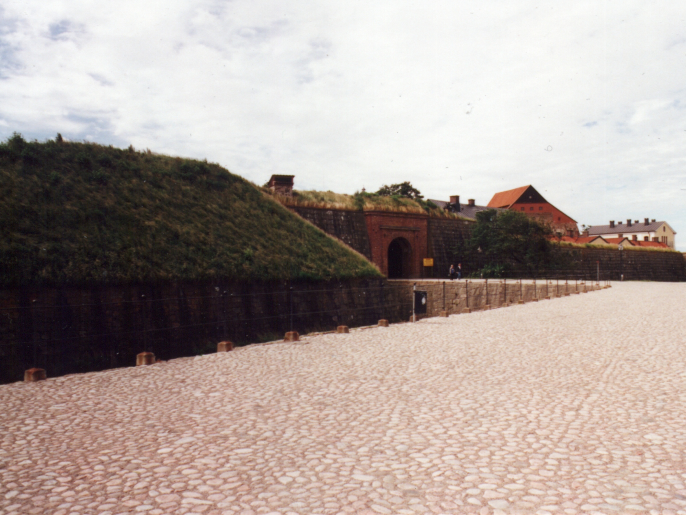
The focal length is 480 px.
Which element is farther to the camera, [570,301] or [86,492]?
[570,301]

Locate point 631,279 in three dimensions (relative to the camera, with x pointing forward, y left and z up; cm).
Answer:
(4370, -2664, -205)

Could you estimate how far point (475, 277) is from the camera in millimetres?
32576

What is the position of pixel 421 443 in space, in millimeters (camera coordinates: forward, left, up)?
(3898, -642, -1523)

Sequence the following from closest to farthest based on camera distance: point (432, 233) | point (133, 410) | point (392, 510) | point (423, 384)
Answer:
1. point (392, 510)
2. point (133, 410)
3. point (423, 384)
4. point (432, 233)

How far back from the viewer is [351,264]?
70.5ft

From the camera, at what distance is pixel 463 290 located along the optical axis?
2540cm

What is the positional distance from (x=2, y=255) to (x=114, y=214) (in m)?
4.67

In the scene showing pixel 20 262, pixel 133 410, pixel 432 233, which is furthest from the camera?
pixel 432 233

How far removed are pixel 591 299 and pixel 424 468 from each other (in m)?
17.8

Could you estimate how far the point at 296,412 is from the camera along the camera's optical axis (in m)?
4.83

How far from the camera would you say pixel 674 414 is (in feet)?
14.9

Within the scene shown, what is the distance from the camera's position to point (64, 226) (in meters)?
14.3

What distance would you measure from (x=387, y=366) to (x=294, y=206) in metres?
22.3

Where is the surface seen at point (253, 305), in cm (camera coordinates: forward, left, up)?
(1676, 311, -166)

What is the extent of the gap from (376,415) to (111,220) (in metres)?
14.0

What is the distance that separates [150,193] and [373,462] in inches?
706

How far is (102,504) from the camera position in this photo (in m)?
2.98

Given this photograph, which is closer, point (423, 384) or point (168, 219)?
point (423, 384)

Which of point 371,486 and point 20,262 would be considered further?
point 20,262

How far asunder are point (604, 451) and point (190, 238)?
51.4ft

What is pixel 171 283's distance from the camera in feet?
48.6

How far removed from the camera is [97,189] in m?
17.3
